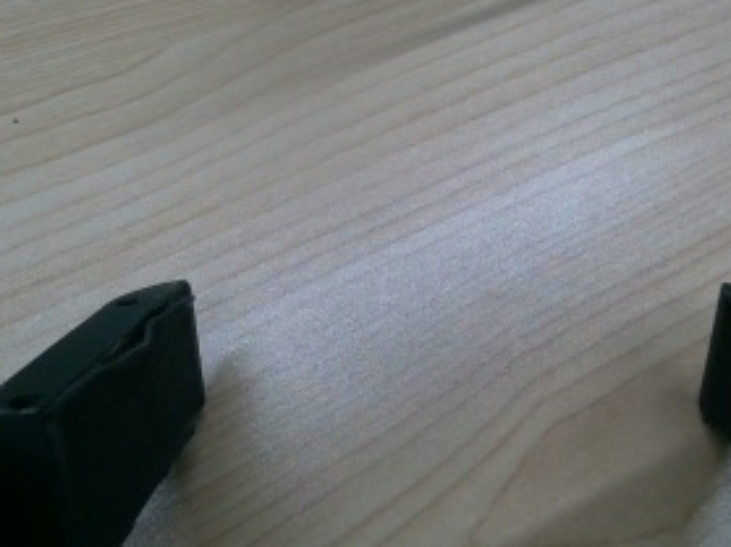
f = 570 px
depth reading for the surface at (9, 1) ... 153 mm.
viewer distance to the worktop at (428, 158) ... 124 mm.
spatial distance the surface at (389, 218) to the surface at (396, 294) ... 17 mm.
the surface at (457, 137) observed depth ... 126 mm.
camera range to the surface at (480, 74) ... 135 mm.
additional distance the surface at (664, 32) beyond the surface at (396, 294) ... 29 mm.
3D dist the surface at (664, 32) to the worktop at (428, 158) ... 73 mm.
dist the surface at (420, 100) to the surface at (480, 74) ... 17 mm.
